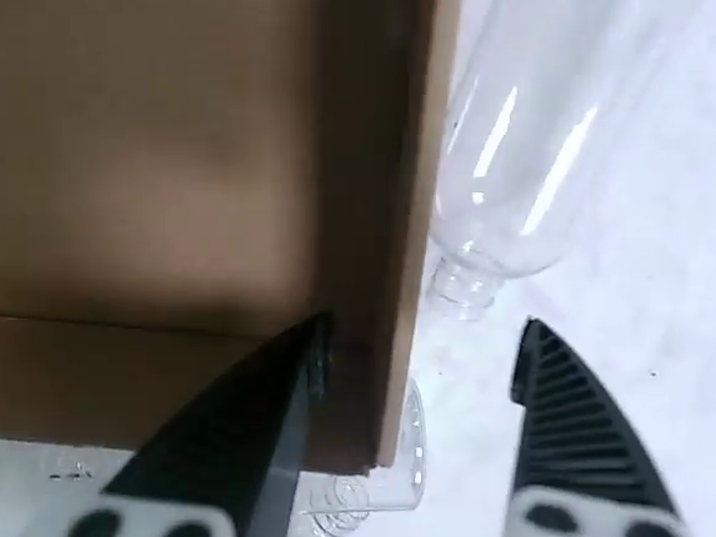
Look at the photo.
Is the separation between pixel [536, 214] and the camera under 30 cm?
yes
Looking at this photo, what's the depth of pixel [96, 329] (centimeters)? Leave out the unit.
18.1
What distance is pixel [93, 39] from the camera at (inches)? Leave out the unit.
5.8
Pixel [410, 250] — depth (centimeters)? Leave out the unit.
11.3
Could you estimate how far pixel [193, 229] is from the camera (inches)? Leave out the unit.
6.6
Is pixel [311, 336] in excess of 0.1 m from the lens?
yes
